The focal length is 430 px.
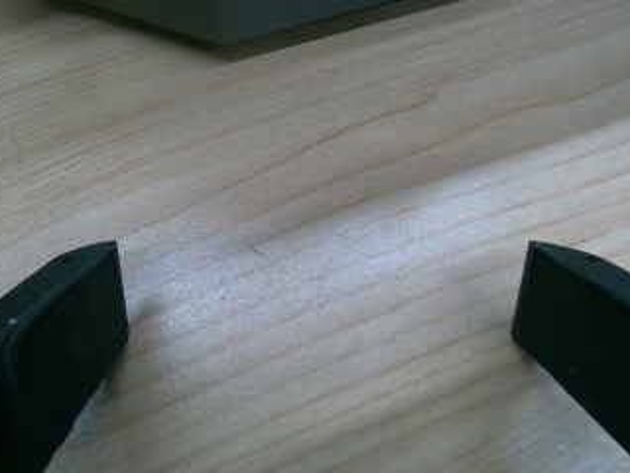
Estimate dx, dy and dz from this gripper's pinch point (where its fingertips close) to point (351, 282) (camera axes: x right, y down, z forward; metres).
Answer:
(0.008, 0.005, -0.009)

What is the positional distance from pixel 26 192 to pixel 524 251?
0.131 meters

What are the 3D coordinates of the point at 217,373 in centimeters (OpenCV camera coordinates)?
(-2.1, 3.0, 9.2)

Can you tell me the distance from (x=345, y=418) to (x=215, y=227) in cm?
5.4

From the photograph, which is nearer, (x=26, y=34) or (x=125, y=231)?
(x=125, y=231)

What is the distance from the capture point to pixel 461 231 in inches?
4.44

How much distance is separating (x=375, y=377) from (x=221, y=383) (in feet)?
0.110

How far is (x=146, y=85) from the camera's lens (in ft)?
0.416

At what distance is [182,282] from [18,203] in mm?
51

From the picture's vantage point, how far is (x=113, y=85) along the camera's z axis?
12.6cm

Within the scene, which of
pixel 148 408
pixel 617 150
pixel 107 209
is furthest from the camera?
pixel 617 150

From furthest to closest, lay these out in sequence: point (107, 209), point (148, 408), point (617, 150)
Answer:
point (617, 150) > point (107, 209) > point (148, 408)

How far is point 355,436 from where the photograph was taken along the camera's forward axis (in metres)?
0.089

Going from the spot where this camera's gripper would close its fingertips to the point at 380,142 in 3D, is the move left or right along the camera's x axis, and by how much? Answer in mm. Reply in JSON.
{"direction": "right", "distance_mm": 18}

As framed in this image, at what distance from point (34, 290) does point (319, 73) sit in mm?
103

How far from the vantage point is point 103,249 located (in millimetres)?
78

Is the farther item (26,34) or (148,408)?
(26,34)

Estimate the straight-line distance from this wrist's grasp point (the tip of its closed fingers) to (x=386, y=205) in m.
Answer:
0.024

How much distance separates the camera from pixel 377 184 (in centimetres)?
11.7

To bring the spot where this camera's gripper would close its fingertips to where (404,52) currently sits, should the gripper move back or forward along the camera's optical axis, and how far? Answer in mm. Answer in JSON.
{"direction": "forward", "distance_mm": 28}

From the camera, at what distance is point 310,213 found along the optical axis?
11.1 cm

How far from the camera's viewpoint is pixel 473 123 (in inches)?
5.11

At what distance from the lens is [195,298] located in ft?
0.324

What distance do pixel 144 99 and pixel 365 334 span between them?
93mm

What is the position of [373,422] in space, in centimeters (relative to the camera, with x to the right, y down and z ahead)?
(1.2, 3.9, 9.0)

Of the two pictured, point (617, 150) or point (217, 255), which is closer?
point (217, 255)

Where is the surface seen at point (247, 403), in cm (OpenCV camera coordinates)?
(-1.5, 3.5, 9.0)
